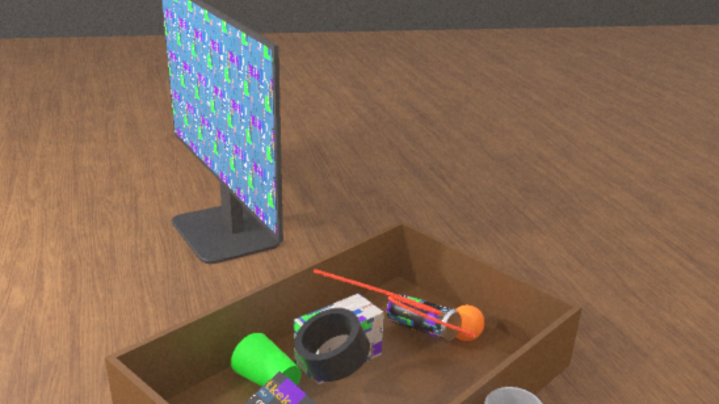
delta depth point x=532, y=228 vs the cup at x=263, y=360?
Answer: 0.54 m
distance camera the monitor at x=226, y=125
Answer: 1.40 m
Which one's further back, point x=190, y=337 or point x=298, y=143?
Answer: point x=298, y=143
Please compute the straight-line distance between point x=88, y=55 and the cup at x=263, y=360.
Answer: 1.96 m
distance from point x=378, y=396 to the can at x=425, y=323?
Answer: 0.15 m
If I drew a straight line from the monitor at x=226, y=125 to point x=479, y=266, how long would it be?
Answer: 0.55 m
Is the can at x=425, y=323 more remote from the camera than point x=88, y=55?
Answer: no
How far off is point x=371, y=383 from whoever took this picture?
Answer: 1.14 m
